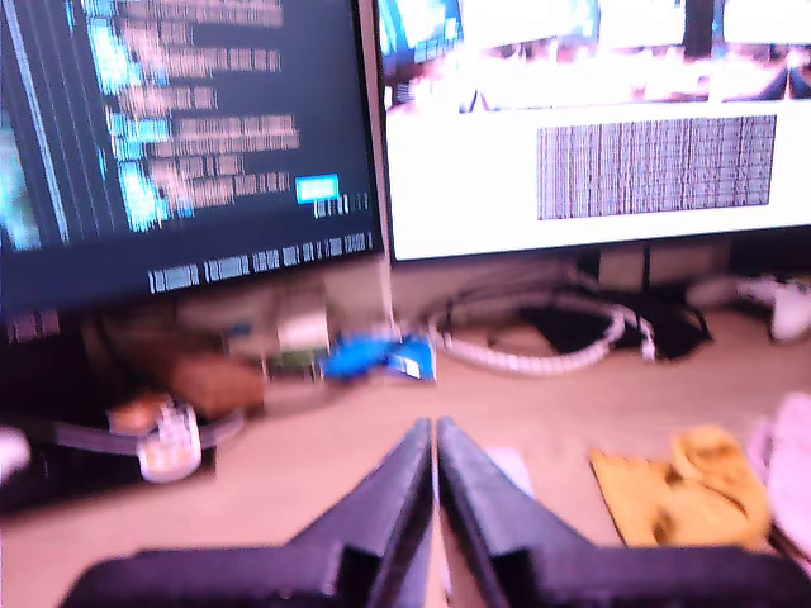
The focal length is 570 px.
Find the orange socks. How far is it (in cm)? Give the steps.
Location: (684, 487)
Edge pixels: (610, 514), (759, 480)
Span in the image = √((759 − 610)² + (514 − 480)²) = 153 px
Physical span ≈ 8.9 cm
Distance = focal length × physical span / span in the image = 570 × 8.9 / 153 = 33.2 cm
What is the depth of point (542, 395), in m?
0.45
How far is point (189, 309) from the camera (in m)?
0.52
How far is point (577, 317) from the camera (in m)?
0.57
